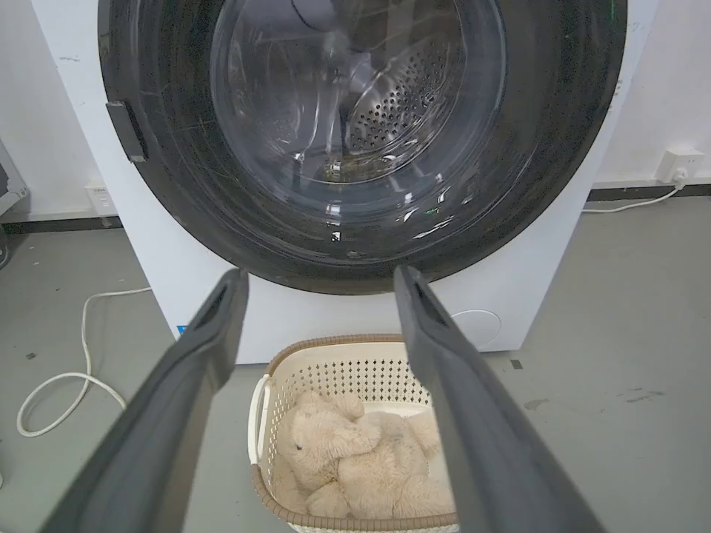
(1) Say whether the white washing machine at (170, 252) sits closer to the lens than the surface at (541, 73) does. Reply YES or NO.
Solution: NO
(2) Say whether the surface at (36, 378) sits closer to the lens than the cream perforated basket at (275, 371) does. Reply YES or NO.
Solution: NO
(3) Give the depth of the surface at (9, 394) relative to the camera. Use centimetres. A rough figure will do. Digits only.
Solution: 64
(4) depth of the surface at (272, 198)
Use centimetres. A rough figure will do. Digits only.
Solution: 45
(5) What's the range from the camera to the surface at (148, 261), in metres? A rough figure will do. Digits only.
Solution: 0.49
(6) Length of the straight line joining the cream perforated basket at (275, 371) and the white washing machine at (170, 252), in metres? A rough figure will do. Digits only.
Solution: 0.22
